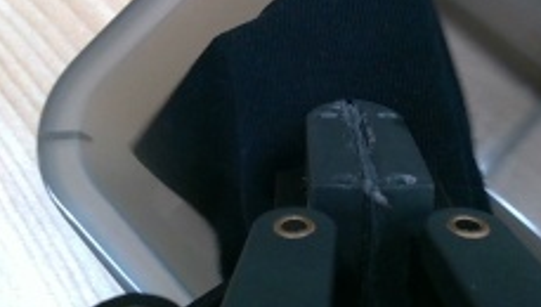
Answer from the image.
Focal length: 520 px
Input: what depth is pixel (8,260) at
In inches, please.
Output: That's 7.9 inches.
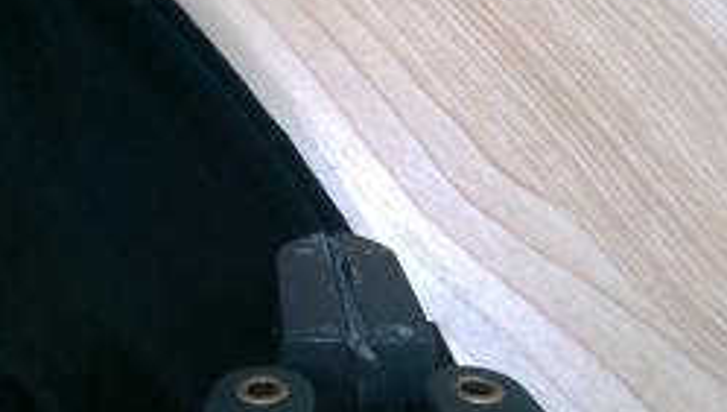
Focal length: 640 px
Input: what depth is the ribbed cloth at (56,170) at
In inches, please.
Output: That's 4.6 inches.
